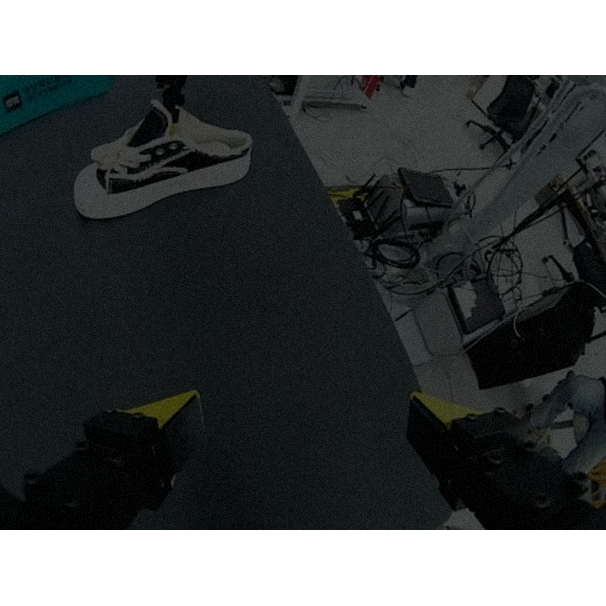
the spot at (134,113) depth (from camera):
404 mm
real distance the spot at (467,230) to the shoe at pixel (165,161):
1073 mm
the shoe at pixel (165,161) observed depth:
297 mm
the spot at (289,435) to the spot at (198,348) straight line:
135 mm
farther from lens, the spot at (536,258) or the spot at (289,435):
the spot at (536,258)
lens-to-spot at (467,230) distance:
1003 mm
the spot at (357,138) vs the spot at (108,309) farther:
the spot at (357,138)
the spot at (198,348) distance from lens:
305 mm
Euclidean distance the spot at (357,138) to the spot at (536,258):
1744 mm
